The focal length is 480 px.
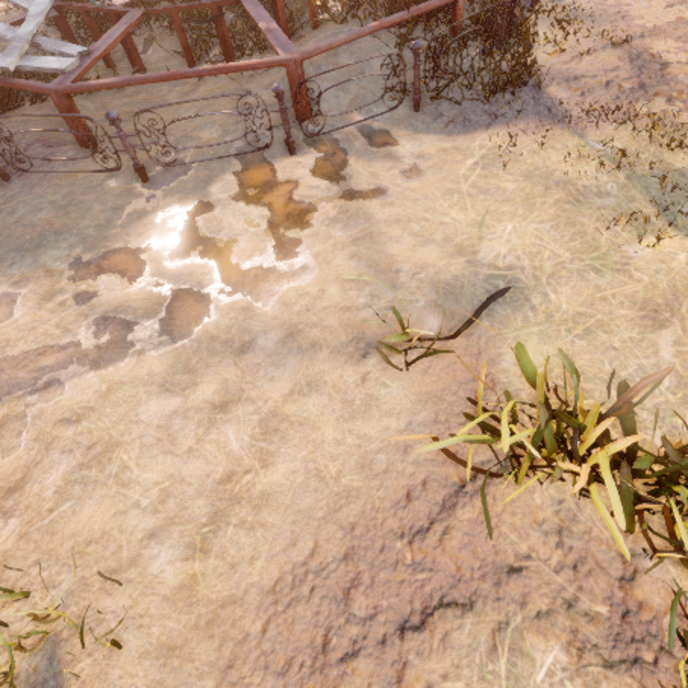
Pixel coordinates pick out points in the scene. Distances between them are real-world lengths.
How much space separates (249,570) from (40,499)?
1.80 m

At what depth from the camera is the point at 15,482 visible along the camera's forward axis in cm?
415

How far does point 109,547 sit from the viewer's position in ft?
12.4

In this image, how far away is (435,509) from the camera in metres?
3.55

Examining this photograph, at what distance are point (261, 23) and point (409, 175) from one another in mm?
3604

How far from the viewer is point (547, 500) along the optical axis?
3477 millimetres

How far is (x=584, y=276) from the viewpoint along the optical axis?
4576 mm

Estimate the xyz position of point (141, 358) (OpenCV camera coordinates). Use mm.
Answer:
(-1895, 109, 4762)

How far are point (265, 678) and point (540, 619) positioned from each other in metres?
1.72

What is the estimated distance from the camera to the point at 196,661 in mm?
3289

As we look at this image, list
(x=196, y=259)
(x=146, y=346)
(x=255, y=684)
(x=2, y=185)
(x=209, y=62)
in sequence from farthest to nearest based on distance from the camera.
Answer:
1. (x=209, y=62)
2. (x=2, y=185)
3. (x=196, y=259)
4. (x=146, y=346)
5. (x=255, y=684)

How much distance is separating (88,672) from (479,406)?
306cm

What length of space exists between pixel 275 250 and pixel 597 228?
11.6 ft

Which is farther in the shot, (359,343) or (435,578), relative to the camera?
(359,343)

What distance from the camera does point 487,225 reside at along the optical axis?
203 inches

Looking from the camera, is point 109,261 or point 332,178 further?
point 332,178

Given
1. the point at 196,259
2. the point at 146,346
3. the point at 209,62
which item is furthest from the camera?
the point at 209,62

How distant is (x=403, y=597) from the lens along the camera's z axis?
3271 mm

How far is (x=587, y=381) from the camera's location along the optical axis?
3952mm

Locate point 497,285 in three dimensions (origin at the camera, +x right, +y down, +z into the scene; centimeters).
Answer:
(152, -59, 463)

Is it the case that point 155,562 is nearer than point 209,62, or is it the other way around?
point 155,562

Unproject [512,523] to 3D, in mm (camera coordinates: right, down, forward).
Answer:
(1191, 1235, 3425)

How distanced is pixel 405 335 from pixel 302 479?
1396 millimetres
